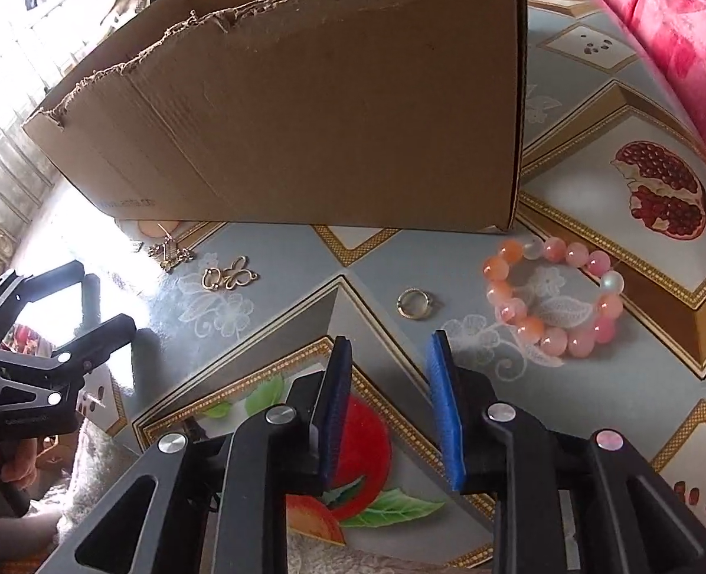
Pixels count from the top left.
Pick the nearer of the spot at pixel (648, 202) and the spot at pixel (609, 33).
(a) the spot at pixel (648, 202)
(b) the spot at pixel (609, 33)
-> (a) the spot at pixel (648, 202)
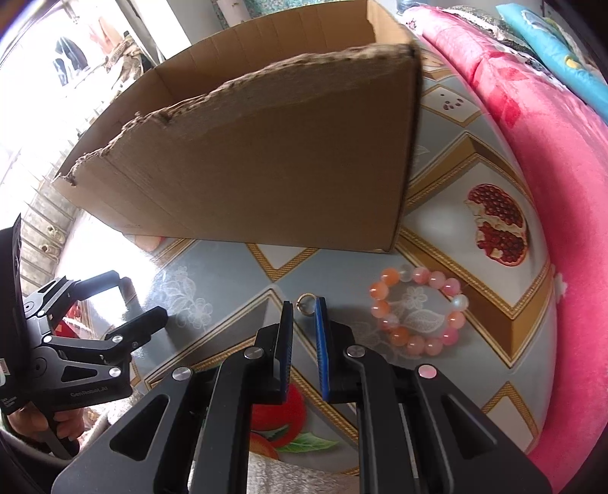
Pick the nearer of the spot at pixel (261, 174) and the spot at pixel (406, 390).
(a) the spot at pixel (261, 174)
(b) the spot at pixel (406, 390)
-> (b) the spot at pixel (406, 390)
